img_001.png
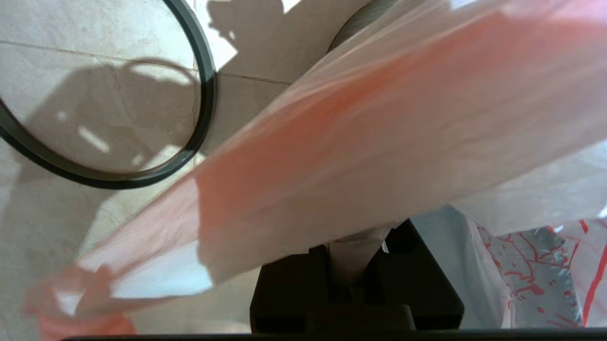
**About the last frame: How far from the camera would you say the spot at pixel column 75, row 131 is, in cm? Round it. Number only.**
35

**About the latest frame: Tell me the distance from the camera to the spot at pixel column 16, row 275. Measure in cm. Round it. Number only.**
44

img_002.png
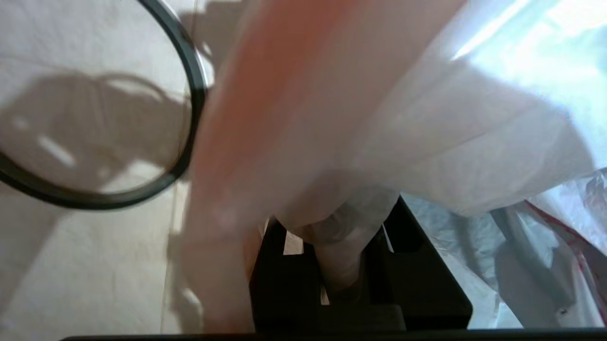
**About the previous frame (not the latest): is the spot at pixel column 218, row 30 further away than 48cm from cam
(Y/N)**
N

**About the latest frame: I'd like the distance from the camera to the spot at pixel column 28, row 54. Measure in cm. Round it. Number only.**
30

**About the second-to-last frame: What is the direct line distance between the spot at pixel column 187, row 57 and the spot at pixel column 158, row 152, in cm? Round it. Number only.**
12

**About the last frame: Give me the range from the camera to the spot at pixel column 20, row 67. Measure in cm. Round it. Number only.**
31

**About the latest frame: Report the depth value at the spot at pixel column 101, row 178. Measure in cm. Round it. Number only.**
36

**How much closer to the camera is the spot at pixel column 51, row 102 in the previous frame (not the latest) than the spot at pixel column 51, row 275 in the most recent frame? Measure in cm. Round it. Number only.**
7

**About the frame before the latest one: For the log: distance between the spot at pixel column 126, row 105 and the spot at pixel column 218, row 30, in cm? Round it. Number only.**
13

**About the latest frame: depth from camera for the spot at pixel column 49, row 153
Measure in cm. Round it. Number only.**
34

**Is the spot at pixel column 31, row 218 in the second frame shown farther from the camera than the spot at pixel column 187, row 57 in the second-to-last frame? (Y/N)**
Y

